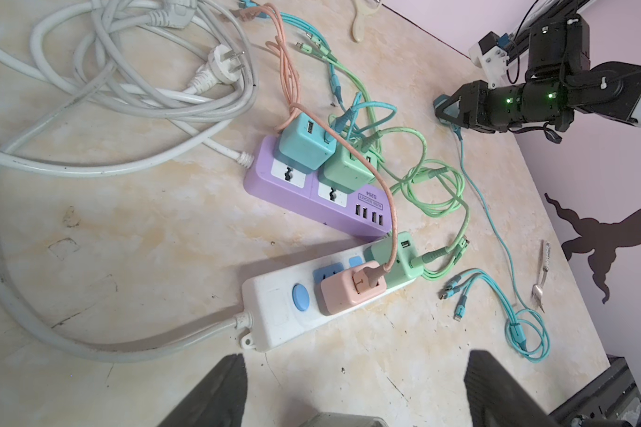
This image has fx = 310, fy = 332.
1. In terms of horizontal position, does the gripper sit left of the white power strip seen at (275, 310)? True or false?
False
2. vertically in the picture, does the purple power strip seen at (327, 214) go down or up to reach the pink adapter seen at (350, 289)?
Down
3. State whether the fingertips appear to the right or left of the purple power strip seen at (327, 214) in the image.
Right
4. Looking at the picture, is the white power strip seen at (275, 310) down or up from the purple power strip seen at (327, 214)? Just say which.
Down
